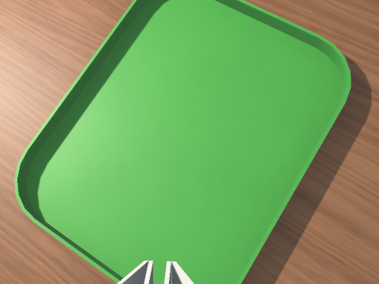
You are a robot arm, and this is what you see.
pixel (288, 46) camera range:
0.394 m
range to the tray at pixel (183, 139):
0.377 m
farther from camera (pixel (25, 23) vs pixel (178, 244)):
pixel (25, 23)
